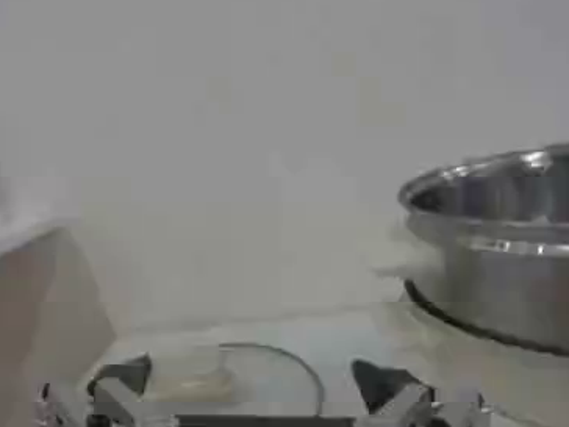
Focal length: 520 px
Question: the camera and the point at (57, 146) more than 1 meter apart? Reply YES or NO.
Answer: NO

